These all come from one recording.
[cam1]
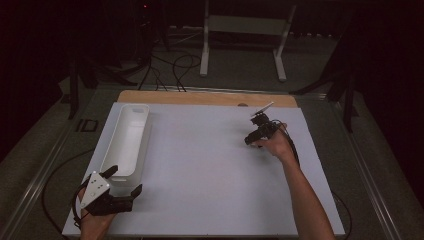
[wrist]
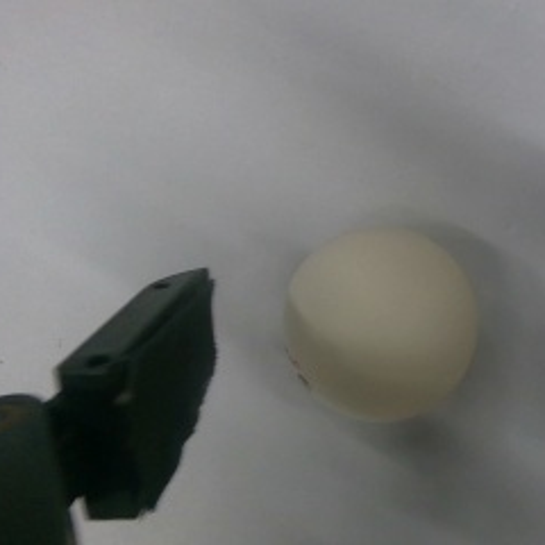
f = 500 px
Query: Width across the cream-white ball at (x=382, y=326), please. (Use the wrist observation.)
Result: 3.8 cm
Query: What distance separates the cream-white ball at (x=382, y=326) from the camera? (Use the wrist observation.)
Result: 8.9 cm
